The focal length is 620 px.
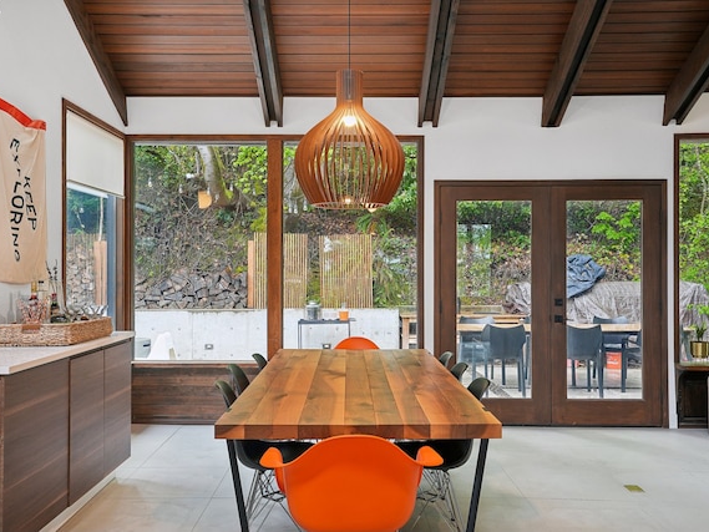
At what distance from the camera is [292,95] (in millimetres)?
5564

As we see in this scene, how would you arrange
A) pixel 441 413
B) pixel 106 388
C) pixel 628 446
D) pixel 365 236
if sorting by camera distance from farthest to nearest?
pixel 365 236 → pixel 628 446 → pixel 106 388 → pixel 441 413

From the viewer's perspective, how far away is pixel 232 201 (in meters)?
5.76

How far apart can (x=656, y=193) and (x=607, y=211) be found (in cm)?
44

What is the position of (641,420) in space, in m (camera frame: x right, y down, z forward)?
(2.53, 1.36, 5.53)

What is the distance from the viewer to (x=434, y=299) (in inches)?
218

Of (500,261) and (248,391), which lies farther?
(500,261)

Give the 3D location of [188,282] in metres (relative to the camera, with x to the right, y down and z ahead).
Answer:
(-1.54, 0.15, 5.75)

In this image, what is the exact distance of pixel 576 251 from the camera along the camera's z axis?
561cm

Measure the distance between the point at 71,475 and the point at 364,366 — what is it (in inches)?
66.9

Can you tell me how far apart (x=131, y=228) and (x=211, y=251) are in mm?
737

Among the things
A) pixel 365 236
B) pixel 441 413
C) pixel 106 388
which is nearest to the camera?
pixel 441 413

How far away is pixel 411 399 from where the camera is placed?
2.71 m

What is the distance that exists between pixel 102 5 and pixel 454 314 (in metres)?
3.80

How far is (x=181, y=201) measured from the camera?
19.0 ft

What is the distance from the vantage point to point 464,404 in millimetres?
2630

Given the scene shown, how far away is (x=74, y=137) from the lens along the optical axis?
457cm

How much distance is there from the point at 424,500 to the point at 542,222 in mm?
2947

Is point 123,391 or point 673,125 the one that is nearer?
point 123,391

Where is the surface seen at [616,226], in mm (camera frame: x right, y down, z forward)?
(2338, -357, 5593)

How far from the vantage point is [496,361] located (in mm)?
5615

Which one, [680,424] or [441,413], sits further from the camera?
[680,424]

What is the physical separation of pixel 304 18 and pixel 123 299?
2.87 metres
